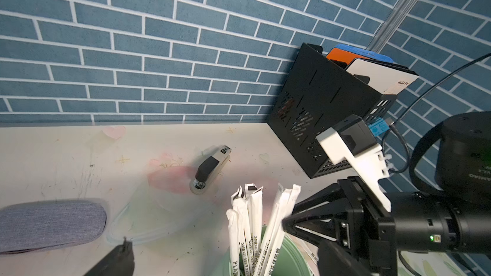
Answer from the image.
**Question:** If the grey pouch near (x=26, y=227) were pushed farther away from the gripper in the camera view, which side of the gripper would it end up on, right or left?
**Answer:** left

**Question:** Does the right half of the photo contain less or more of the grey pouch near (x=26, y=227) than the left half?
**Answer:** less

